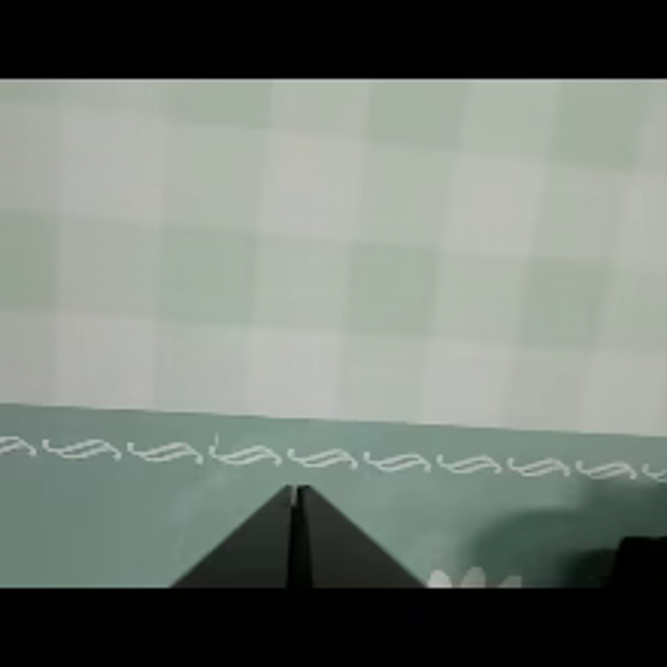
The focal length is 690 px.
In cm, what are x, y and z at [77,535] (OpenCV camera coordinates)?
(-11.8, 9.3, 30.9)

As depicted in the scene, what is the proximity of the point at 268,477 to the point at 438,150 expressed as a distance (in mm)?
164

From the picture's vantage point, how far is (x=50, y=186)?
0.27 metres

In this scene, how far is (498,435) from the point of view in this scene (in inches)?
13.50

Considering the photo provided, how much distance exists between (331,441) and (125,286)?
117mm

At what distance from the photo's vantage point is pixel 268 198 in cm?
29.3

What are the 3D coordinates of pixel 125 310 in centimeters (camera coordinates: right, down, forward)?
(-8.8, -1.0, 29.1)

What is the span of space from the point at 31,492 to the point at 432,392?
0.618ft

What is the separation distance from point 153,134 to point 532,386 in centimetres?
20.7

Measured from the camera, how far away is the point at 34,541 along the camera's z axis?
305 mm

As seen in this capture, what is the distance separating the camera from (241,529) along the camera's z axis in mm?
156

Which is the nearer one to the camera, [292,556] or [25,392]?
[292,556]

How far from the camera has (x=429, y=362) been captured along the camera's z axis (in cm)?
32.5

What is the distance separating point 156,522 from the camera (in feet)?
1.04

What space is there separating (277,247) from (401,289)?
5.9 cm

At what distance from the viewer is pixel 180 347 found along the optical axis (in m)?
0.30

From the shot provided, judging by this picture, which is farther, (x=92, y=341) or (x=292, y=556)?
(x=92, y=341)

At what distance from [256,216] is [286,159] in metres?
0.03

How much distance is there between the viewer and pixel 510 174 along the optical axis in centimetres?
31.2

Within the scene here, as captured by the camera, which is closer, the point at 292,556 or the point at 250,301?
the point at 292,556

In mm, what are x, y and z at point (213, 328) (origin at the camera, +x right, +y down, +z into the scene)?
(-52, -2, 300)
